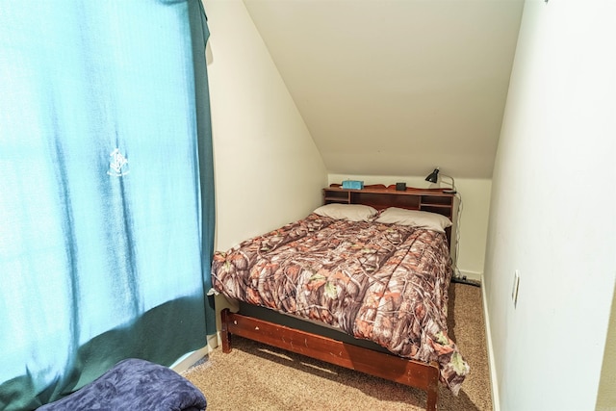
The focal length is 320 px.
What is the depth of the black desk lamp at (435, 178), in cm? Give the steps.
Edge pixels: (428, 174), (457, 193)
True size ≈ 36.1 cm
Apparent size = sqrt((457 - 428)^2 + (193 - 174)^2) = 35 px
Distance from the camera = focal length * true size / apparent size = 320 * 36.1 / 35 = 330.1 cm
